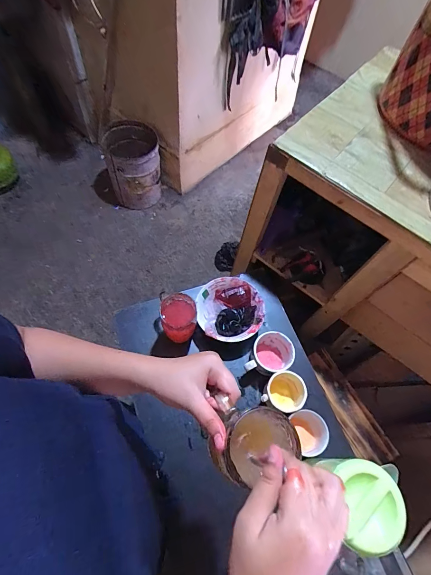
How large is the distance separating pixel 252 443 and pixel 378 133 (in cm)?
64.3

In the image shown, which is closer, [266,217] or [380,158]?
[380,158]

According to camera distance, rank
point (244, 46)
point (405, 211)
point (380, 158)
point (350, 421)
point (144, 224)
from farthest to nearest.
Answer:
point (144, 224) → point (244, 46) → point (350, 421) → point (380, 158) → point (405, 211)

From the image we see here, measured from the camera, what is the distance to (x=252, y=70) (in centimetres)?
154.6

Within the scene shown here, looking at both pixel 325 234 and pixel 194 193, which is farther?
pixel 194 193

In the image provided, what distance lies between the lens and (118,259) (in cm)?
164.7

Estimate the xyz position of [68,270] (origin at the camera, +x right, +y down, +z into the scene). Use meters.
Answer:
(-0.796, -0.094, 1.668)

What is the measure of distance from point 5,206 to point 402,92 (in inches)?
79.85

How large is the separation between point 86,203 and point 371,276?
167.8 cm

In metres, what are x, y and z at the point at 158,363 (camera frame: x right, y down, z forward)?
(-0.068, 0.090, 0.365)

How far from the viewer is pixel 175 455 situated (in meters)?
0.63

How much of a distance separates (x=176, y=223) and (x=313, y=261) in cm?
108.8

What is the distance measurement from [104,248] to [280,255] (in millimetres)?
1139

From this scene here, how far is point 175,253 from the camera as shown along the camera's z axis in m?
1.66

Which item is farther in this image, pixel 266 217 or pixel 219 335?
pixel 266 217

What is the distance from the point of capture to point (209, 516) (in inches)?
22.29

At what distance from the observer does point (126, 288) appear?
5.078 feet

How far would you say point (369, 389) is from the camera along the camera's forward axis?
916mm

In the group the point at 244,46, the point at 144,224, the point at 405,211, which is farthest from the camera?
the point at 144,224

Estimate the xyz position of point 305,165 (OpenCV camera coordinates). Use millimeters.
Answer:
(166, -224, 570)

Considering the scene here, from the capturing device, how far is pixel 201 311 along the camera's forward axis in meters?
0.71

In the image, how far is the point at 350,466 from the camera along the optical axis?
448mm

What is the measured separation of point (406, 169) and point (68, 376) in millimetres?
672
